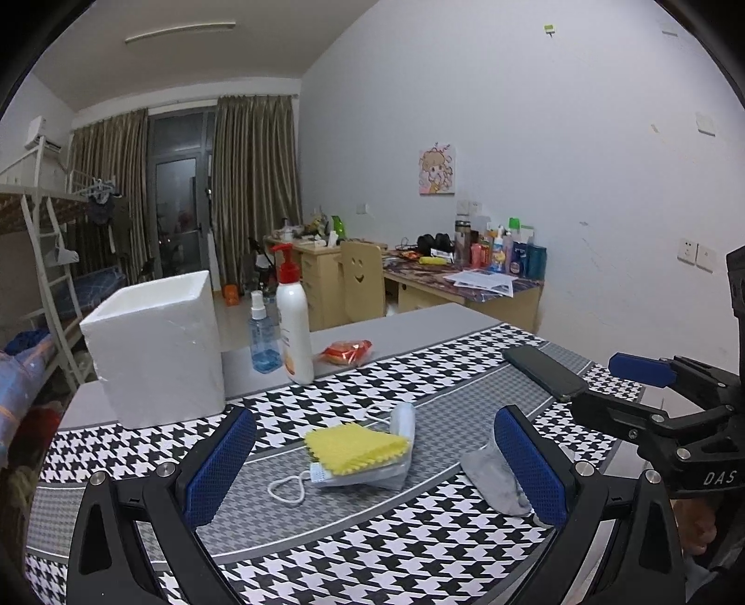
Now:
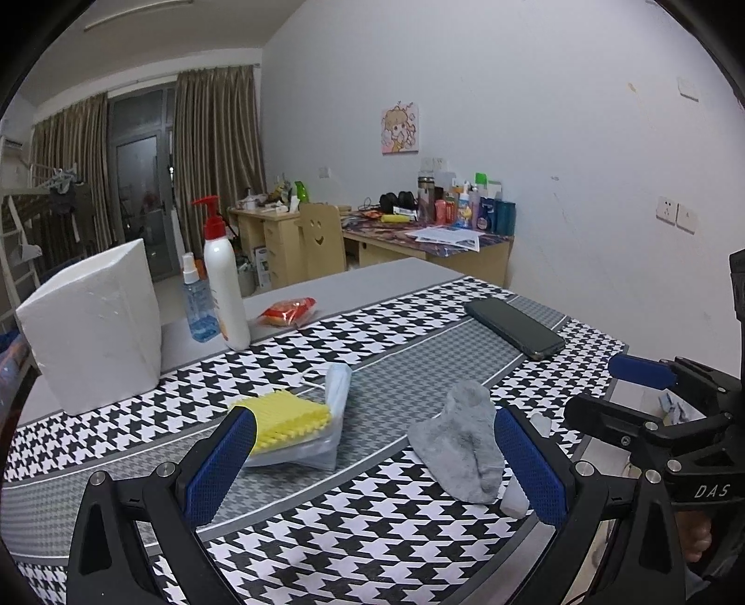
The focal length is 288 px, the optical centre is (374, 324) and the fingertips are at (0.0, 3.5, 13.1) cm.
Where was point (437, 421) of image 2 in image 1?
[486, 451]
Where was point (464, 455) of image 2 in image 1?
[507, 478]
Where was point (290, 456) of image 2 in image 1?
[369, 477]
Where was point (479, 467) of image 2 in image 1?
[517, 487]
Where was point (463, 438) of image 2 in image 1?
[506, 463]
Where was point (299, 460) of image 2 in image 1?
[374, 481]
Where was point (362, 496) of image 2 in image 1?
[425, 510]
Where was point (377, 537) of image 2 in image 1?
[438, 542]
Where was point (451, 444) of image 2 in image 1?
[497, 470]
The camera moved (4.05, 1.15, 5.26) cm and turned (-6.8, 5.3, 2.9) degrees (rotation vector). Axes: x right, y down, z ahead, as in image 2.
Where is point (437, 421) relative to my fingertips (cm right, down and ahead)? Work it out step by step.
Same point in image 1: (486, 451)
Lens distortion: too large to triangulate
Depth by eye ≈ 21.5 cm
Right of the camera ≈ 5.0 cm
Down from the camera ≈ 7.7 cm
From the fingertips = (right, down, depth) - fingertips = (5.0, 7.7, 21.5) - (0.0, 3.5, 13.1) = (5.0, 4.2, 8.4) cm
If I closed now, would that point be between the fingertips? no
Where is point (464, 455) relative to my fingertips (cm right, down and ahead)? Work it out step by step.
Same point in image 1: (507, 478)
Lens distortion: too large to triangulate
Depth by eye ≈ 18.8 cm
Right of the camera ≈ 6.6 cm
Down from the camera ≈ 9.6 cm
From the fingertips = (right, down, depth) - fingertips = (6.6, 9.6, 18.8) - (0.0, 3.5, 13.1) = (6.6, 6.1, 5.7) cm
If I closed now, would that point be between the fingertips? no
